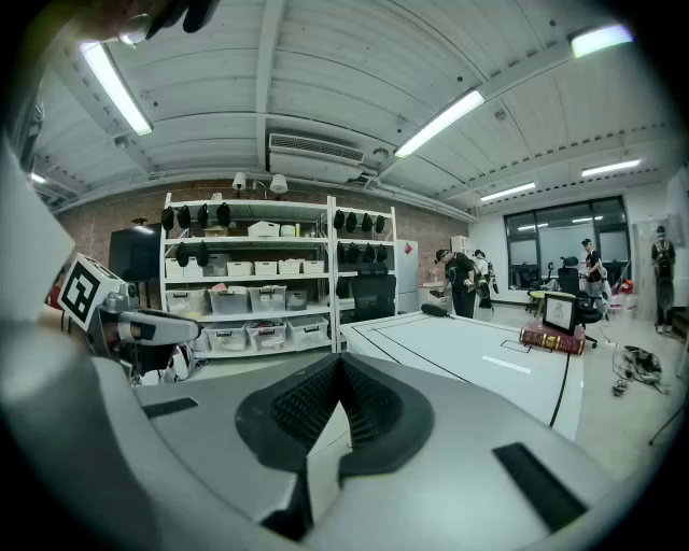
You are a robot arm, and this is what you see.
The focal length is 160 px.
Question: Please compute the straight-line distance between the surface at x=322, y=132 and the surface at x=477, y=221. [cm]
Answer: 500 centimetres

Question: Please compute the straight-line distance between the surface at x=340, y=197 and the surface at x=242, y=330. [cm]
Answer: 257 centimetres

Question: Please compute the straight-line distance between the surface at x=389, y=236 and the surface at x=472, y=270. [cm]
Answer: 143 centimetres

Question: How far into the scene is the surface at x=283, y=314, counting from the camera? [cm]
Answer: 175 centimetres

Question: Are the camera and the surface at x=389, y=236 separated by more than 130 centimetres? Answer yes or no.
Answer: yes

Question: So which is further, the surface at x=472, y=270 or the surface at x=340, y=197?
Answer: the surface at x=340, y=197

